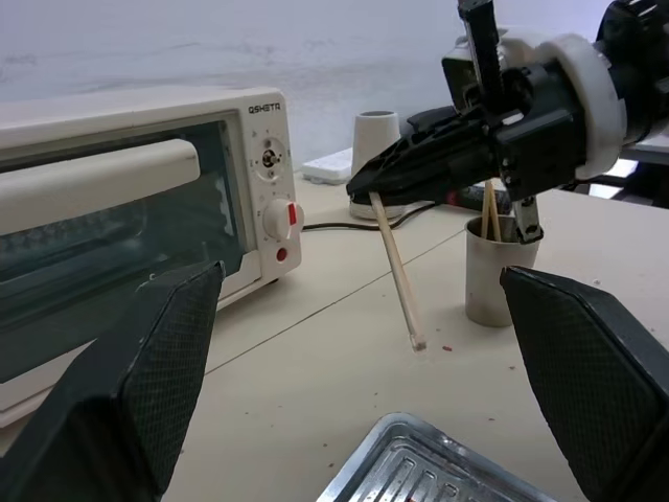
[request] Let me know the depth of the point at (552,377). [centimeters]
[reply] 8.0 cm
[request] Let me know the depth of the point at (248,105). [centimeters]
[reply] 30.9 cm
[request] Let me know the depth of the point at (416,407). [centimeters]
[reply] 28.1 cm
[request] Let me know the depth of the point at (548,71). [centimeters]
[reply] 18.1 cm
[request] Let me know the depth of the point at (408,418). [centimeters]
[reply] 26.2 cm
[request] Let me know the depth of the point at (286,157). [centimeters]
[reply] 35.5 cm
